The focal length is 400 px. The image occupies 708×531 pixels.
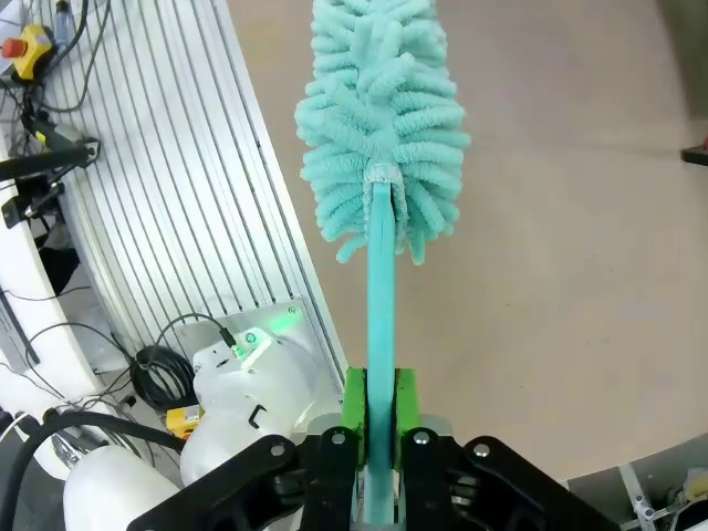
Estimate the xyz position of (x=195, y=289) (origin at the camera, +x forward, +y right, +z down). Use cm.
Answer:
(62.3, -23.9, 2.1)

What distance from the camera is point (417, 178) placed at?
143 mm

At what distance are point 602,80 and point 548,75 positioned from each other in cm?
5.0

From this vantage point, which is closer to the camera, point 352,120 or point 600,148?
point 352,120

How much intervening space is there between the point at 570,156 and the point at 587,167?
0.019 m

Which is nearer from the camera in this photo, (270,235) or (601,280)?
(601,280)

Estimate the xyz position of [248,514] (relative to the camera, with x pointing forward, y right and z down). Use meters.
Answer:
(0.088, -0.024, 0.060)

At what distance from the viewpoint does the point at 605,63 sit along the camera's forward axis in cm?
25.4

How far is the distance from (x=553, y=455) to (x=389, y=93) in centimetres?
45.5

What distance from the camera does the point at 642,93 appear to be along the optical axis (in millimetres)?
251

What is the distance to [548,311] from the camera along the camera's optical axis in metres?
0.350

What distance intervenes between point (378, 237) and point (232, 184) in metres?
0.446

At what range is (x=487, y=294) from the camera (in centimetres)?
36.3

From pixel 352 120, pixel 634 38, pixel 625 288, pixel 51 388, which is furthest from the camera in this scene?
pixel 51 388

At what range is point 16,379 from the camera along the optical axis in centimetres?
80.4

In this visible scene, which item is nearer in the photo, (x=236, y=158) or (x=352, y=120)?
(x=352, y=120)

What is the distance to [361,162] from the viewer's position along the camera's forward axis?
14.2cm

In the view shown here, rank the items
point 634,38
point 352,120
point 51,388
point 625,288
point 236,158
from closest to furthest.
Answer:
point 352,120, point 634,38, point 625,288, point 236,158, point 51,388

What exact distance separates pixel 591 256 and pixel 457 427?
24.0 centimetres

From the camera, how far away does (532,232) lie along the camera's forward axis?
1.079 feet

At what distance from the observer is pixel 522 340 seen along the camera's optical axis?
36.8 centimetres

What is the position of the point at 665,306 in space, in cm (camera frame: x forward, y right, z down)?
(30.8, 32.0, 3.0)

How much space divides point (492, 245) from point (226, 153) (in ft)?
1.210
